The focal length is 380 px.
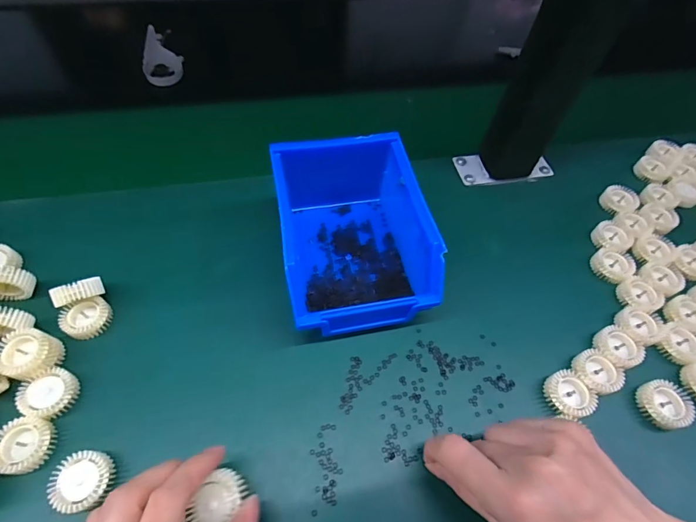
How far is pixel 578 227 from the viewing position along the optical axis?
1.204ft

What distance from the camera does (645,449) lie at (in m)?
0.268

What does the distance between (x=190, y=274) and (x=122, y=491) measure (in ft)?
0.579

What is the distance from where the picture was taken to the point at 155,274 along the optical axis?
0.321 meters

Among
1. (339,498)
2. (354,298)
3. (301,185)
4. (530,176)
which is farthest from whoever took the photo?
(530,176)

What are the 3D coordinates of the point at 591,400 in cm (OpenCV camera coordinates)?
(16.8, 9.7, 26.5)

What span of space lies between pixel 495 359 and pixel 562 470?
0.113 metres

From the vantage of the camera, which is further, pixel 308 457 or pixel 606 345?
pixel 606 345

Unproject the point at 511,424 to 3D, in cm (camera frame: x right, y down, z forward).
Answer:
(9.8, 9.8, 22.9)

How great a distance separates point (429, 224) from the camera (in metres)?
0.266

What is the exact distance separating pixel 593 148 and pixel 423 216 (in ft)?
0.969

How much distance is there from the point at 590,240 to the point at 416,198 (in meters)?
0.192

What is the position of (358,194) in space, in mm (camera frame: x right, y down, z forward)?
(10, -62, 355)

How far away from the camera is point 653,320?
0.986ft

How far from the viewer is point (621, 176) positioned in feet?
1.333

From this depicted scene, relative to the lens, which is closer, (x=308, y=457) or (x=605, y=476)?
(x=605, y=476)

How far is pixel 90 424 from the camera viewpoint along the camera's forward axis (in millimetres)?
257

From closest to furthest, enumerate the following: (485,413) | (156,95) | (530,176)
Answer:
(485,413) < (530,176) < (156,95)

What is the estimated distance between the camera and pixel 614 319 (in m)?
0.309

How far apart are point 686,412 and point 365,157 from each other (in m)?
0.298

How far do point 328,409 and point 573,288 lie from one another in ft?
0.753

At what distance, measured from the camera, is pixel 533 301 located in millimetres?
319

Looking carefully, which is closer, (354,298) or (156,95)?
(354,298)
